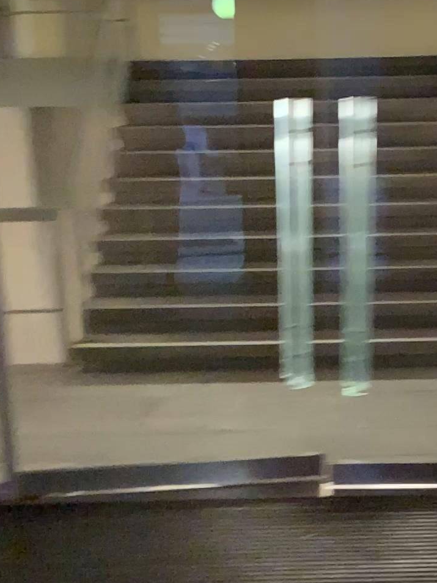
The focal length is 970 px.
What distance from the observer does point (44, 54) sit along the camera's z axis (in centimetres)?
373

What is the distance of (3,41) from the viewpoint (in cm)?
364

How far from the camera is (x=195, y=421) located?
4.70 meters

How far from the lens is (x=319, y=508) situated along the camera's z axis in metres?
3.77

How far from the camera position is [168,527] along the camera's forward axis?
144 inches

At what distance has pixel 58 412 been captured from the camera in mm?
4912

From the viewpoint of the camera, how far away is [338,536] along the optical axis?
3522mm
